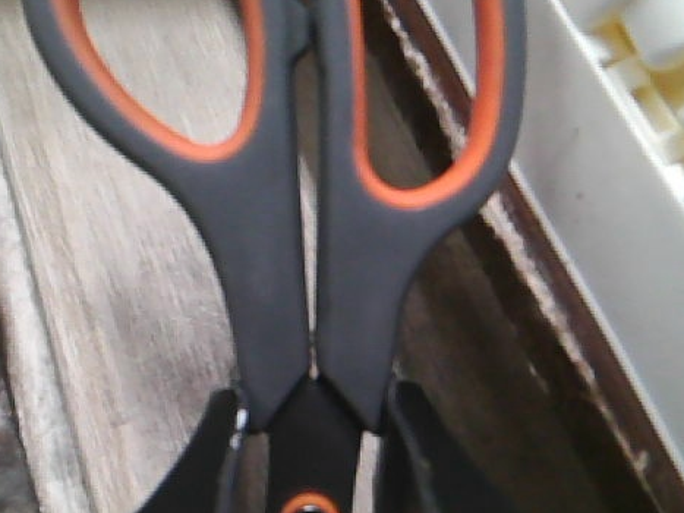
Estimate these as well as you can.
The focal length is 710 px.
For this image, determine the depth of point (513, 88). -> 4.1 inches
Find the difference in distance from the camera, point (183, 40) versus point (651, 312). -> 4.6 inches
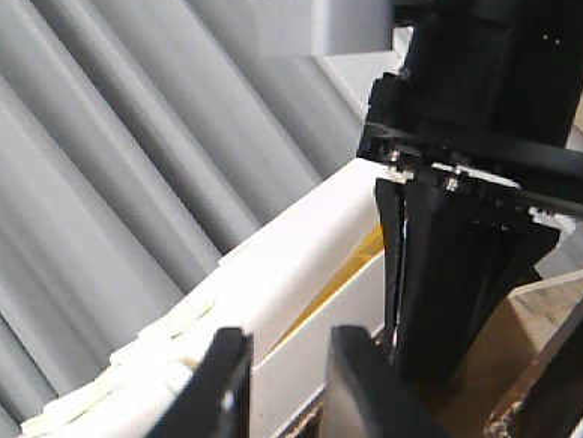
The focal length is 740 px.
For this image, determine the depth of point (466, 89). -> 9.8 inches
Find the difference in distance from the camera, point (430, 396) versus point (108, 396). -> 2.4 inches
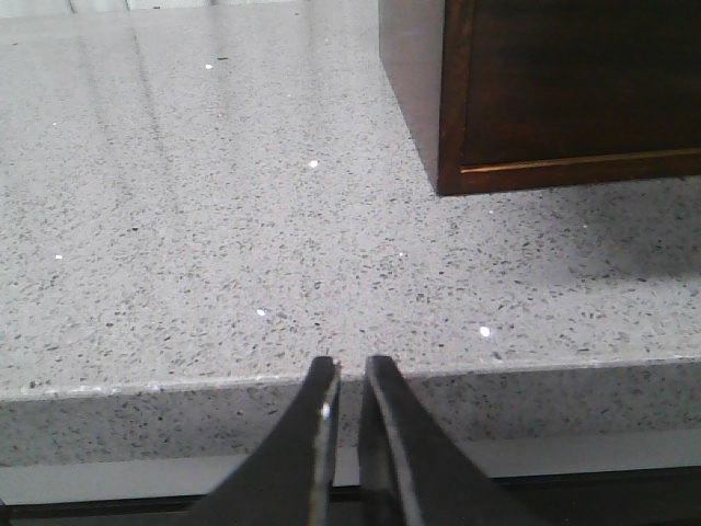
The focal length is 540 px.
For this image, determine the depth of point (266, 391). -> 7.6 inches
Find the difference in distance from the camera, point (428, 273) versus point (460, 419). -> 1.3 inches
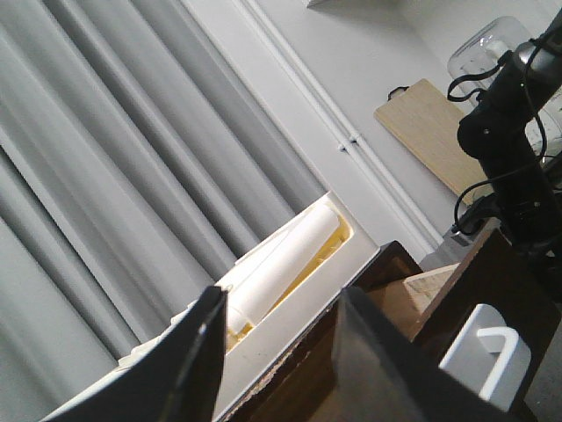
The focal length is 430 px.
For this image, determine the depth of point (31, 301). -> 27.8 inches
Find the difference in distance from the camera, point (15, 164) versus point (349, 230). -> 14.2 inches
